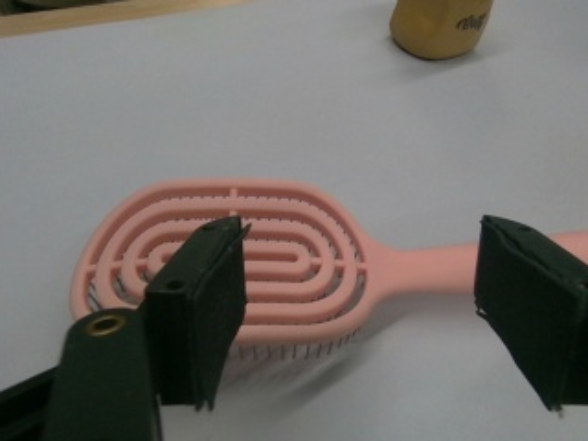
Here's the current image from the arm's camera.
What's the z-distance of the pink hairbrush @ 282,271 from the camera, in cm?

15.4 cm from the camera.

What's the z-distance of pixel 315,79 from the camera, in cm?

30.9 cm from the camera.

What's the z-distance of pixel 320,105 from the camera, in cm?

28.7 cm from the camera.

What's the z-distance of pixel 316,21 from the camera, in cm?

38.2 cm from the camera.

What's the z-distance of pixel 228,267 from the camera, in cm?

8.6 cm from the camera.

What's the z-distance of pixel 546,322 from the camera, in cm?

7.3 cm from the camera.

